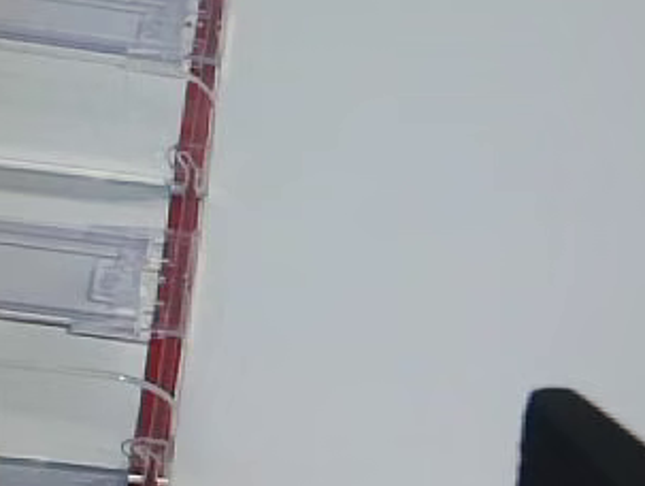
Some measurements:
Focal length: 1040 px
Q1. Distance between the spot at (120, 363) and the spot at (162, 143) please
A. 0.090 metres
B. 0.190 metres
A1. A

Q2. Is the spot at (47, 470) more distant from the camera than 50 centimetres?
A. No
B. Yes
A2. A

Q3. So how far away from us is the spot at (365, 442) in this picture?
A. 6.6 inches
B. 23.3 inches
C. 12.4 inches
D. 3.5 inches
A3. C

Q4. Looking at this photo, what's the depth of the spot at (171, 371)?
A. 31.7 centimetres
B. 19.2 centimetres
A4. A

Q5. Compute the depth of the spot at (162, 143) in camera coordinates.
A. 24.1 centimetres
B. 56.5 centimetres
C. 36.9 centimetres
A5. C

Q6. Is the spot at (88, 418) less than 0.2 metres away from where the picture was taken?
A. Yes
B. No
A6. B

